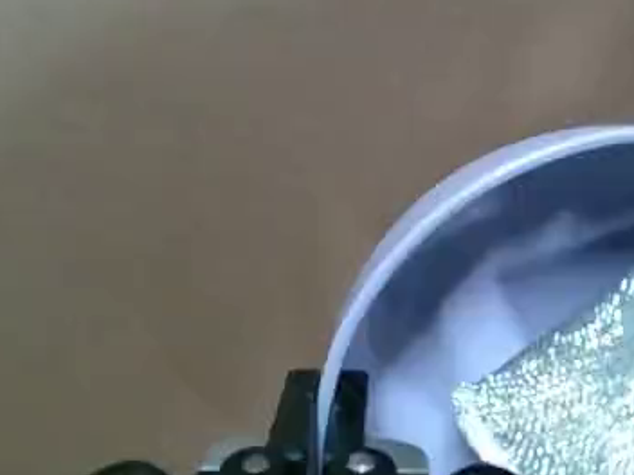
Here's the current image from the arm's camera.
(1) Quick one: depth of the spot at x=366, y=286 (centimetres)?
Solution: 13.4 cm
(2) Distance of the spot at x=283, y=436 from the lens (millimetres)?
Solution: 124 mm
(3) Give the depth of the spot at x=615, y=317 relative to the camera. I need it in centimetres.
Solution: 17.1 cm
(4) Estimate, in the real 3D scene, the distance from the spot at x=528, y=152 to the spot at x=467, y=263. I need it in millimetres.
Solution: 45 mm
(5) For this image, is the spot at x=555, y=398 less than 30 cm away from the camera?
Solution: Yep
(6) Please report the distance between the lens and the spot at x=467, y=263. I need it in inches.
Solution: 6.7 in
